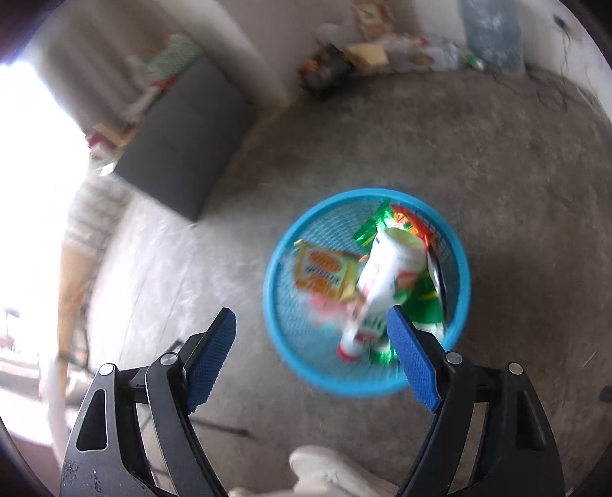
Kindly provide the distance between the white cup seen at column 386, row 283 and the blue basket seen at column 279, row 301. Use cm.
17.1
Next, the distance between the spot at column 162, row 219 and the grey cabinet seen at column 183, row 141. Use cm.
53.9
how far apart the spot at column 191, row 85 and the spot at column 459, row 251
Use cm.
97.4
If I'm looking through this camera, how far away is the white cup seen at column 386, row 283 (cm)?
27.3
the depth at the blue basket seen at column 279, row 301 (cm)?
36.0
